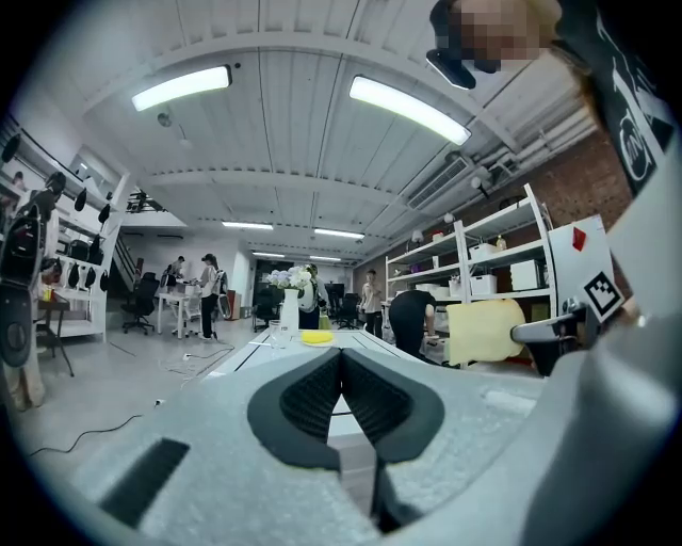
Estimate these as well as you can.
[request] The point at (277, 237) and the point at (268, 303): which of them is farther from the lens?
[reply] point at (277, 237)
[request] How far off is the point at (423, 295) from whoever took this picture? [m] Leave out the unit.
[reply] 1.54
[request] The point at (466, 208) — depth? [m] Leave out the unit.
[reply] 2.33
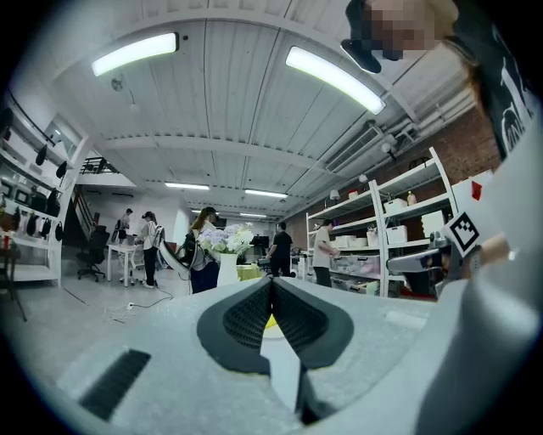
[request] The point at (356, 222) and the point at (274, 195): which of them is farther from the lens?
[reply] point at (274, 195)
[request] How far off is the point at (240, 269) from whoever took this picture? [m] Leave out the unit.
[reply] 2.11
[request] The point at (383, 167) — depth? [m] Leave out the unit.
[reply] 2.03
